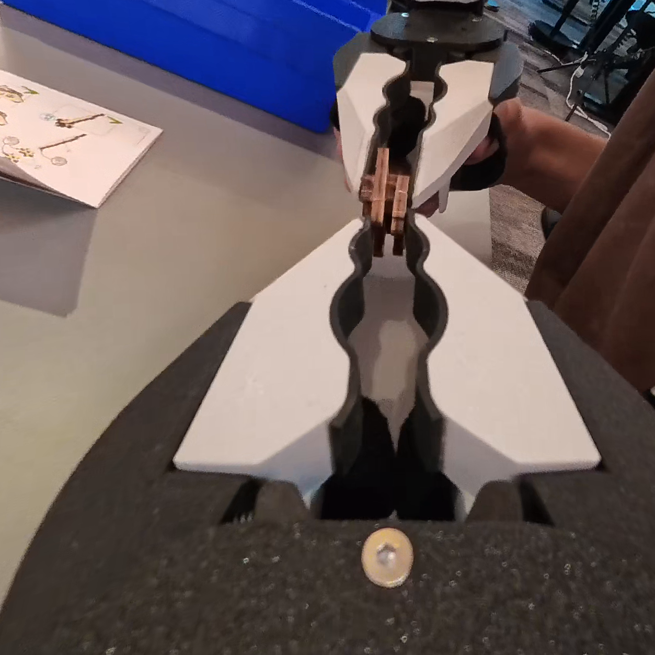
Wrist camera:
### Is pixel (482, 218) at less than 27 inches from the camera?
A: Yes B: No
A

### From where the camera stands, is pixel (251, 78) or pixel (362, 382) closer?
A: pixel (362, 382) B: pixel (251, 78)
A

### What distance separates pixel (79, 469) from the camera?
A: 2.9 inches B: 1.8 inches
A

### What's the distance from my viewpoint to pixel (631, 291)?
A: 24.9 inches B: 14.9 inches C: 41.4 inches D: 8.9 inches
D

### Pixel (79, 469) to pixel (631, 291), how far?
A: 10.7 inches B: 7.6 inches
A

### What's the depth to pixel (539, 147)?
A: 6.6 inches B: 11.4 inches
B

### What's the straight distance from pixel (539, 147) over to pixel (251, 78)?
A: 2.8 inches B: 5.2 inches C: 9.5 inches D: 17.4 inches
C

